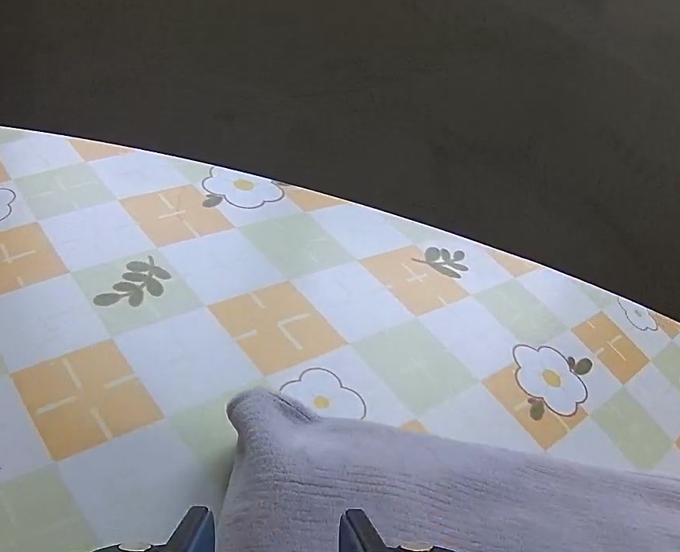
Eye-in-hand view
Estimate, in the real 3D scene, the distance from the spot at <141, 216> to the spot at <231, 498>.
A: 10 cm
B: 21 cm
B: 21 cm

Distance of the spot at <158, 27> from the lens?
A: 58 cm
B: 91 cm
B: 91 cm

Let me know the depth of the spot at <158, 293>.
A: 31 cm
B: 7 cm
C: 63 cm
D: 15 cm
A: 31 cm

Tell me which of the spot at <141, 216> and the spot at <6, 383> sits nearer to the lens.
A: the spot at <6, 383>
B: the spot at <141, 216>
A: the spot at <6, 383>

What's the depth to the spot at <471, 159>?
A: 103 cm
B: 48 cm
A: 103 cm

How far does the spot at <231, 498> lie from the point of view of this shot?
A: 12 cm
B: 20 cm
B: 20 cm

Say the depth of the spot at <475, 210>.
A: 71 cm
B: 46 cm
C: 109 cm
C: 109 cm

What distance is there between the spot at <471, 159> and the spot at <6, 383>?
A: 21 cm
B: 44 cm
C: 92 cm
C: 92 cm

